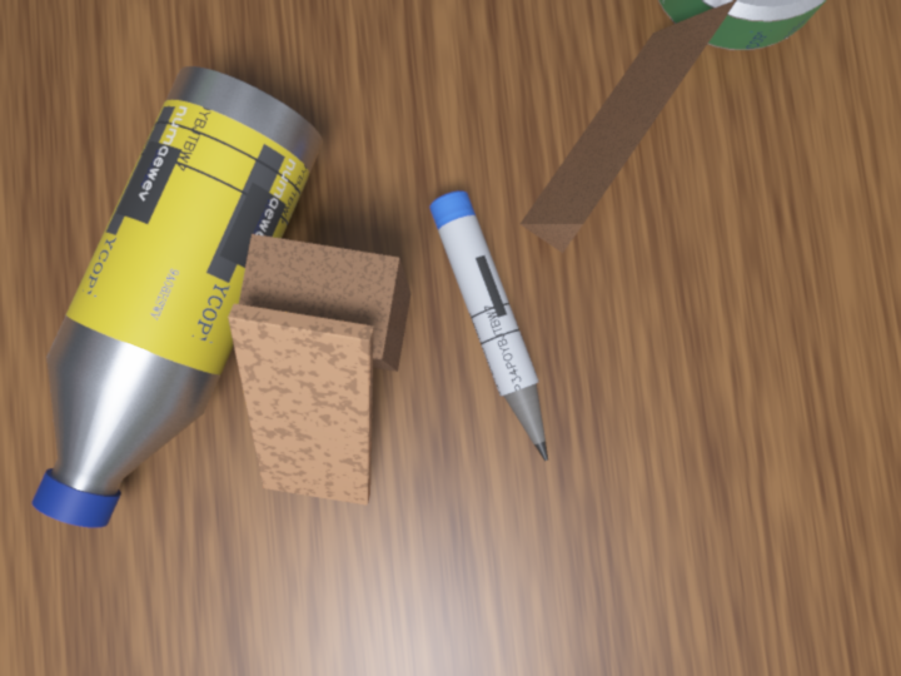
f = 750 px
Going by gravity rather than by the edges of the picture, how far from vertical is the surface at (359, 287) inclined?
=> Approx. 90°
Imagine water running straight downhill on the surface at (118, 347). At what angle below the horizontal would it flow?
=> Approx. 6°
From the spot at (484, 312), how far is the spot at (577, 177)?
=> Approx. 2.8 inches
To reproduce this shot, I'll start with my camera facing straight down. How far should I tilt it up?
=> Approx. 6°
